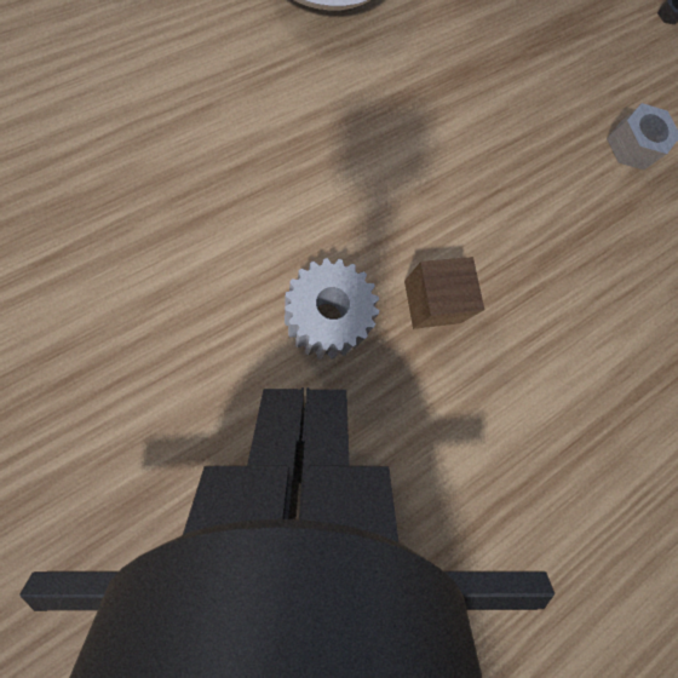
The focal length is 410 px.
How far is the block at (443,292) from me, looking through this camera? I need it in centimetres.
16 cm

Out of the nut at (635,143) and the gear at (337,294), which one is the farther away?
the nut

point (181,72) further than 10 cm from cam
True or false?
true

what is distance of point (373,367) to the camera
I need it in centimetres.
17 cm

Checking: how far is the nut at (635,143) from the block at (443,292)? I need it in centimetres.
14 cm

